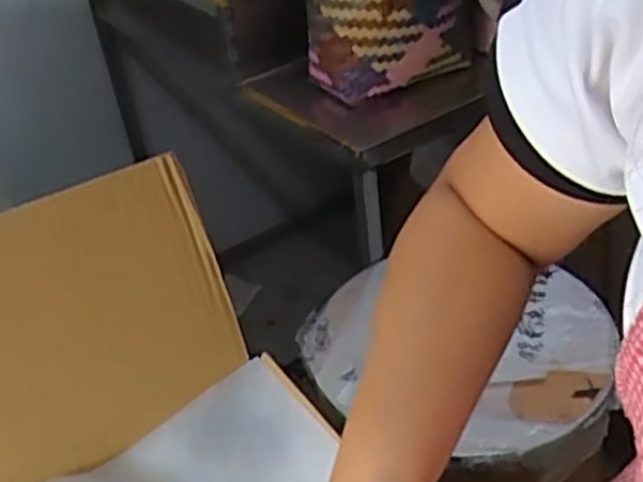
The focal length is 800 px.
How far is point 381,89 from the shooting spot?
1153 millimetres

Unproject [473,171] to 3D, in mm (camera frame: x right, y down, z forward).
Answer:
(82, -38, 432)

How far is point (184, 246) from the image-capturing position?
50.3 centimetres

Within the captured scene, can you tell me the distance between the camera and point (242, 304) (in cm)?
203.5

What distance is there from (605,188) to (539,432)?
615mm

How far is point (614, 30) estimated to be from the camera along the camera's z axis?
0.865 ft

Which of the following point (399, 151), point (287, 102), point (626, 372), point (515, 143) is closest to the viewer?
point (626, 372)

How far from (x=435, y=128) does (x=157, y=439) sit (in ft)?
2.427

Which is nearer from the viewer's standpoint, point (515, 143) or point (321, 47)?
point (515, 143)

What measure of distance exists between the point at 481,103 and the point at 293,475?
2.620 feet

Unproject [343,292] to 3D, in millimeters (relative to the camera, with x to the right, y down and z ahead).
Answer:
(31, 71, 1115)

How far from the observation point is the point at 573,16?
0.931 ft

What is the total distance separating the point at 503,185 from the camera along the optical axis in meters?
0.423

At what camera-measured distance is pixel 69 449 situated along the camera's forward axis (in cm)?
49.4

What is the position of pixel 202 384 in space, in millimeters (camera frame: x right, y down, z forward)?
(-77, 94, 527)

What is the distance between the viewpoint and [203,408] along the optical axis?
0.526 meters

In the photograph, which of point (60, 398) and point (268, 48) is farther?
point (268, 48)

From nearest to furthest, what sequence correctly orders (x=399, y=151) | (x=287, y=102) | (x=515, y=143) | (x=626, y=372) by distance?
1. (x=626, y=372)
2. (x=515, y=143)
3. (x=399, y=151)
4. (x=287, y=102)

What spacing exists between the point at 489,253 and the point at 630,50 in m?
0.165

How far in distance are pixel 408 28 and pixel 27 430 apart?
801 millimetres

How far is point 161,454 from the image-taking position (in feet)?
1.675

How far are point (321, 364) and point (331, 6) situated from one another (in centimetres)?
49.3

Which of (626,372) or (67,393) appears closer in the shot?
(626,372)
